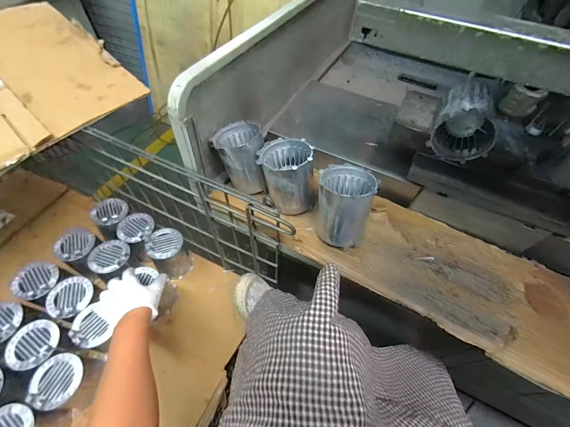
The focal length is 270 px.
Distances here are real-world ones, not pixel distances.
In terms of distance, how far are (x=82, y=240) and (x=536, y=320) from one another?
0.923m

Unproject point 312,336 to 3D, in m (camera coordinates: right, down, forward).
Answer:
(0.031, 0.142, 0.313)

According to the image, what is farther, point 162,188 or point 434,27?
point 162,188

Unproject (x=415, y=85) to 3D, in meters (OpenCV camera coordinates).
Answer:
(0.478, -0.469, 0.998)

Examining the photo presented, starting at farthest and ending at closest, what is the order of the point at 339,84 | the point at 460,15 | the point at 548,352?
1. the point at 339,84
2. the point at 548,352
3. the point at 460,15

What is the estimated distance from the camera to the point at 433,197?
1.681 feet

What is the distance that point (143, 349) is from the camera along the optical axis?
0.405 metres

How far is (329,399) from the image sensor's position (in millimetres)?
285

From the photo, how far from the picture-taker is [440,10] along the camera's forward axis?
0.952ft

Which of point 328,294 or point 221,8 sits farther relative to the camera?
point 221,8

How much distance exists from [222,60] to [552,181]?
599mm

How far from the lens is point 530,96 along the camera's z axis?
27.9 centimetres

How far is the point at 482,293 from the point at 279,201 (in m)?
0.385

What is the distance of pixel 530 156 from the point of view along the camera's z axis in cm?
48.3

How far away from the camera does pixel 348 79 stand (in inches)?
38.16

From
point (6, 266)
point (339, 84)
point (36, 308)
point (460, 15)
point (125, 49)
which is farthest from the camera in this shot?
point (125, 49)

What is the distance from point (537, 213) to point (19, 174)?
139.2 centimetres

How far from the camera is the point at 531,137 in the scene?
1.509 ft

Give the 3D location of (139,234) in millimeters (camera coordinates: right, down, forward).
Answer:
(-357, 52, 671)

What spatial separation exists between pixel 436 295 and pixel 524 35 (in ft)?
1.203

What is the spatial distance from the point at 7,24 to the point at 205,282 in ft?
2.532

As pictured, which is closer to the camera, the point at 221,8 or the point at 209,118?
the point at 209,118

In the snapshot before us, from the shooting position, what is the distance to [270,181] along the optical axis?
0.482m
